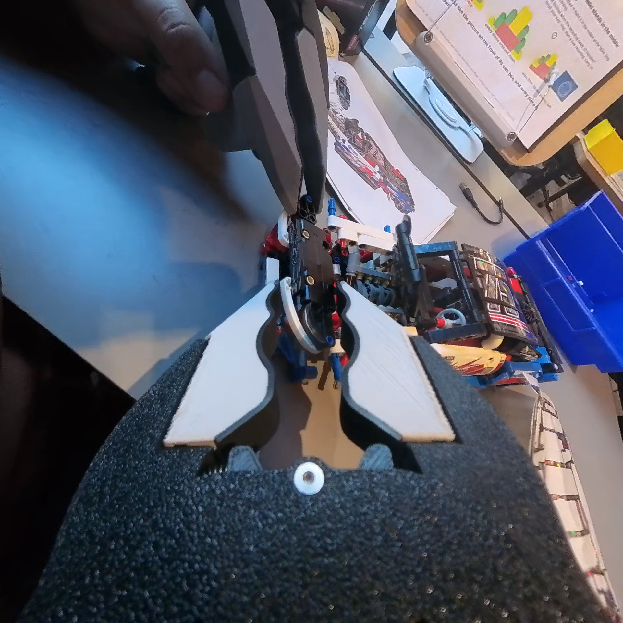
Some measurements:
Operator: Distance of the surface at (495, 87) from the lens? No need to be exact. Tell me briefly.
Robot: The z-distance from the camera to the surface at (495, 87) is 39cm.
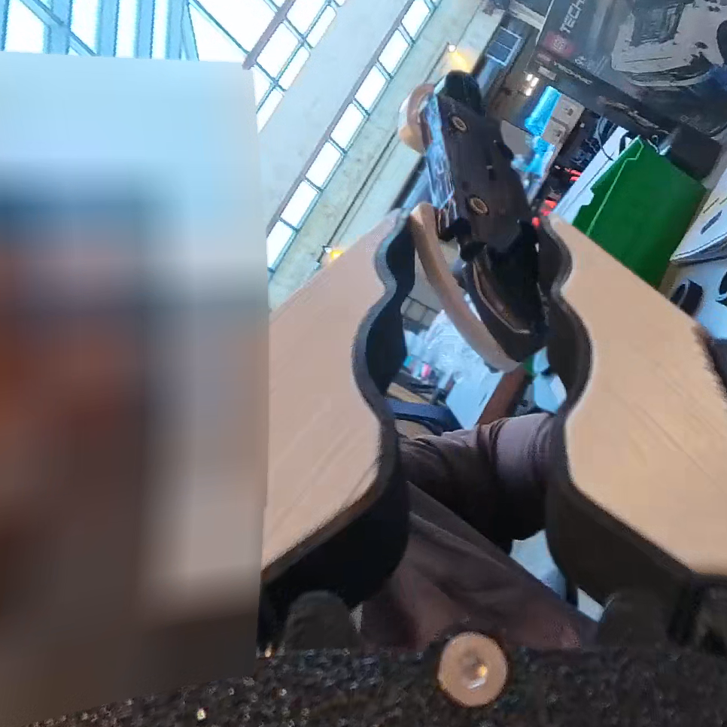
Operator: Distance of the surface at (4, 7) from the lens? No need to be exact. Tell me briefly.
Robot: The z-distance from the camera to the surface at (4, 7) is 495cm.
